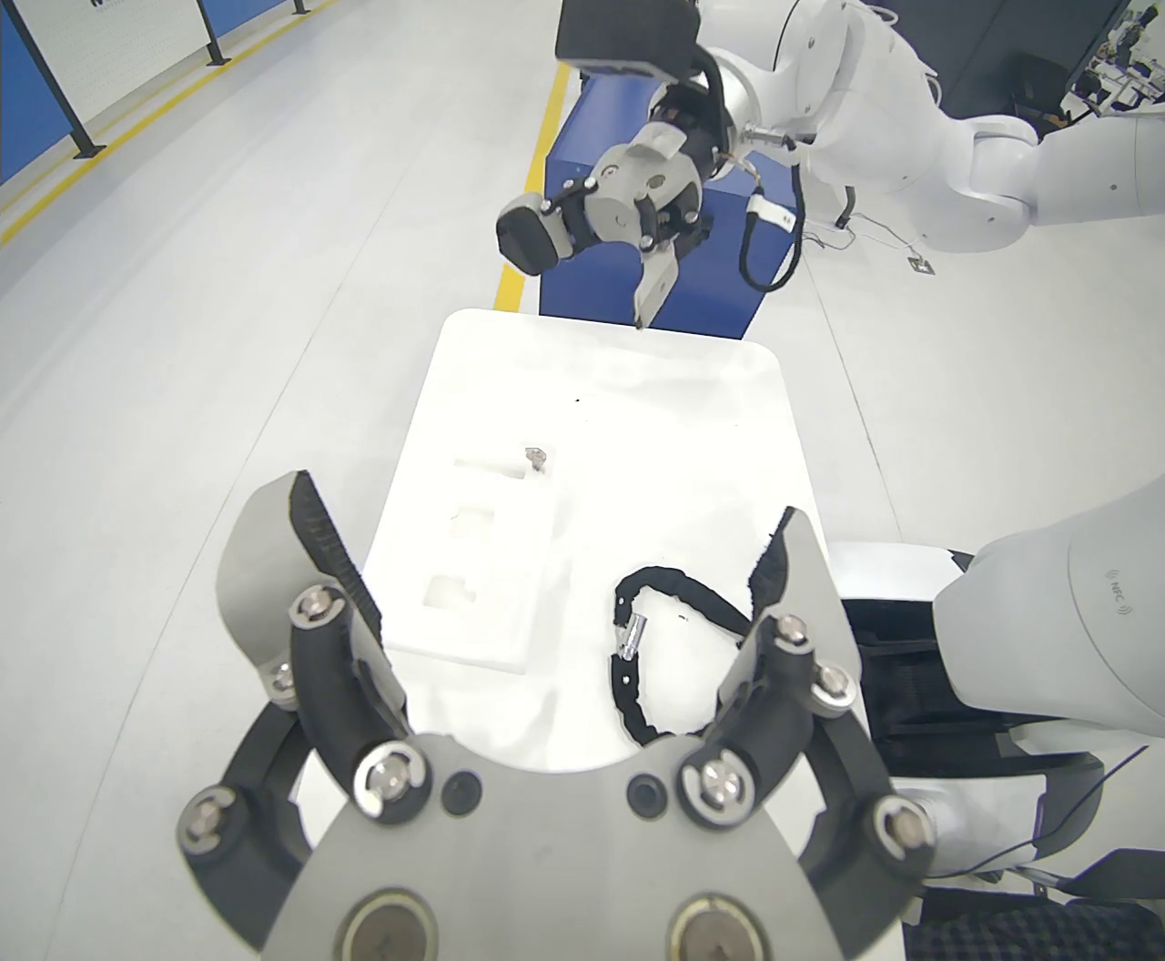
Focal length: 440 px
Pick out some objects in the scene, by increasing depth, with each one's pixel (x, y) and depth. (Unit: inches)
small metal part: [712, 927], 1.8 in
small metal part: [394, 925], 1.9 in
small metal part: [721, 793], 2.2 in
small metal part: [199, 824], 2.2 in
small metal part: [461, 794], 2.3 in
small metal part: [390, 771], 2.3 in
small metal part: [646, 794], 2.3 in
small metal part: [901, 824], 2.3 in
small metal part: [833, 691], 3.0 in
small metal part: [316, 607], 3.2 in
small metal part: [791, 628], 3.3 in
small metal part: [629, 637], 18.7 in

